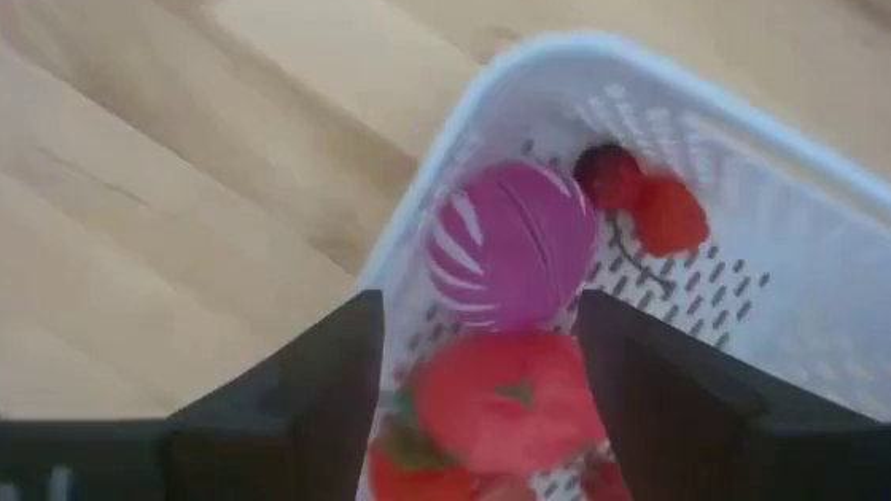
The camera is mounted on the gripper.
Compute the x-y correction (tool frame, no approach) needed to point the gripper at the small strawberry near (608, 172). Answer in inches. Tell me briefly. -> Just 1.8 inches right and 0.3 inches up.
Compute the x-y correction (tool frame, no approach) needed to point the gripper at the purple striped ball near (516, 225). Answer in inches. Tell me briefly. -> Just 0.4 inches right and 0.1 inches up.
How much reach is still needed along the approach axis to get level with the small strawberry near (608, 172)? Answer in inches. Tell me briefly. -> Approximately 2.9 inches.
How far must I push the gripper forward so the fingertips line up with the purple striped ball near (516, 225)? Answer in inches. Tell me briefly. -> 1.7 inches from the fingertips.
